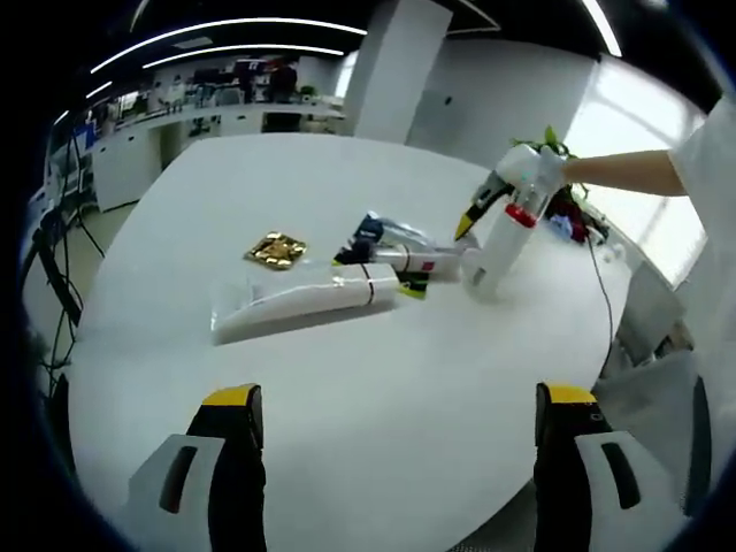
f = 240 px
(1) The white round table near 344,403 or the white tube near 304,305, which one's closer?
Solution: the white round table
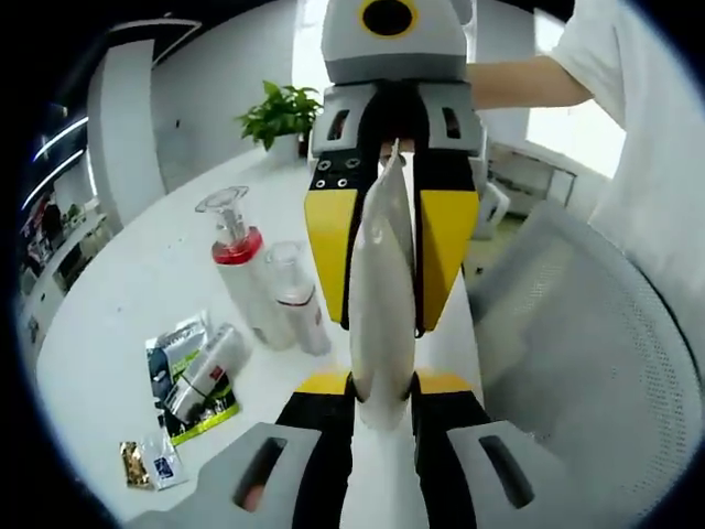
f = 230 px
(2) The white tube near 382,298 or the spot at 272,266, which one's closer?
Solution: the white tube near 382,298
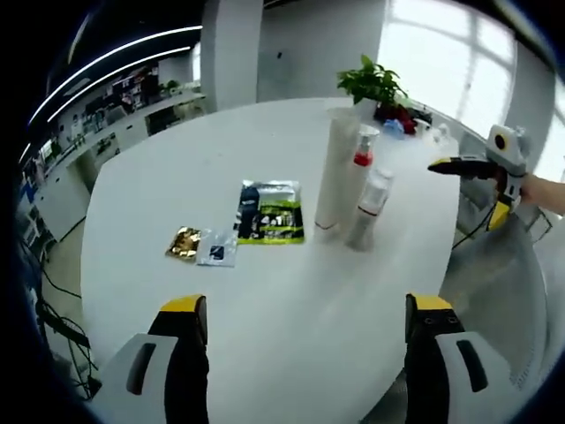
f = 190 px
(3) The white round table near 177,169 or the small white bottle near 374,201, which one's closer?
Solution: the small white bottle
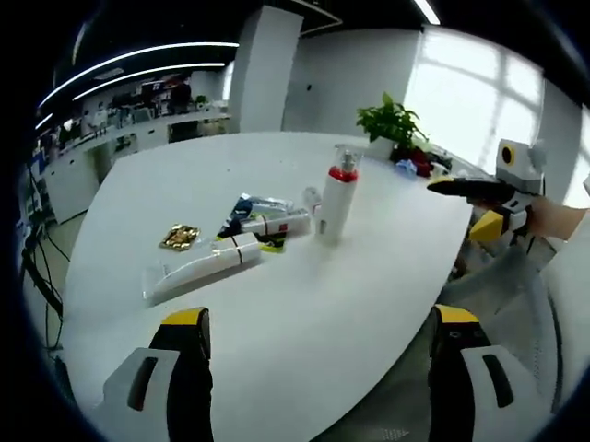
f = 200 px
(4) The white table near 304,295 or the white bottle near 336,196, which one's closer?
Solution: the white table
